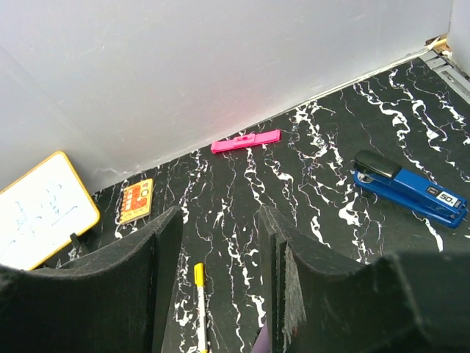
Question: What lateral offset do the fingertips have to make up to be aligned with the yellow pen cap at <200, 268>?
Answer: 4.9 centimeters left

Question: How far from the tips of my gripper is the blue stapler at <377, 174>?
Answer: 32.7 centimeters

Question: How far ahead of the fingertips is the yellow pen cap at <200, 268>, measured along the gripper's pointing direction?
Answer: 11.2 centimeters

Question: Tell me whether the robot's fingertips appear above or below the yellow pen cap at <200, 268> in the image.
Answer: above

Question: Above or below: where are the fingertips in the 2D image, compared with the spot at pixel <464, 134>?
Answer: below

